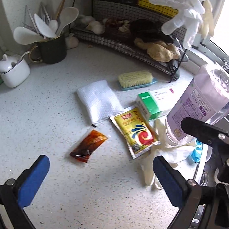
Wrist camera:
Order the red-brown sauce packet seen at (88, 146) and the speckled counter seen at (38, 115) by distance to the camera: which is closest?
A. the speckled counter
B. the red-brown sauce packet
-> B
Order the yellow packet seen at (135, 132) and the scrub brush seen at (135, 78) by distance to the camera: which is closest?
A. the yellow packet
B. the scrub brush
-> A
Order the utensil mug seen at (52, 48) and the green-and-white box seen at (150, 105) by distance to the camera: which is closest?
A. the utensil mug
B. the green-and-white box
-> B
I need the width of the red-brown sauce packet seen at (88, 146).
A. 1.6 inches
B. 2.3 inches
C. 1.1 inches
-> C
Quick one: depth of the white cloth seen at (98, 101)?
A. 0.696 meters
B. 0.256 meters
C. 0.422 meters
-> B
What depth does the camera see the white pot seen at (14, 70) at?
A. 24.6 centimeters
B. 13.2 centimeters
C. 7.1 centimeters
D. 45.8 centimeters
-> A
